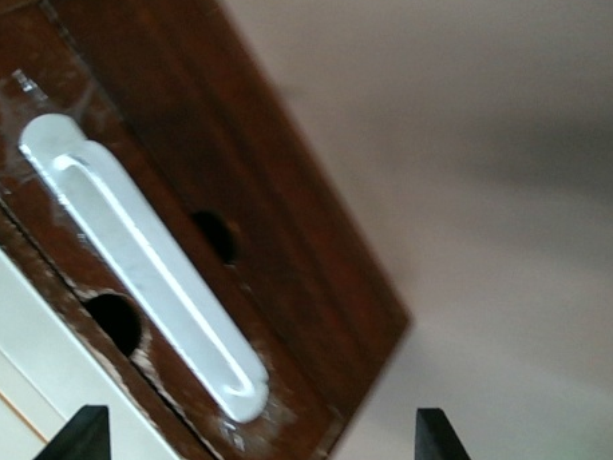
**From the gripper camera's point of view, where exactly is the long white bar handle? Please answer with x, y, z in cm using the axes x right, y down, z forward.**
(-11.1, -2.7, 26.0)

